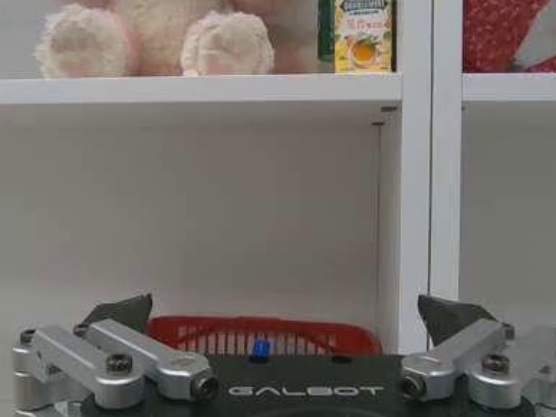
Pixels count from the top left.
point (289, 324) observed depth:
61.9 cm
viewer distance to point (78, 176):
64.2 cm
point (289, 324) to point (119, 143) dist:
27.8 cm
closest to lens, point (538, 45) or point (153, 110):
point (153, 110)
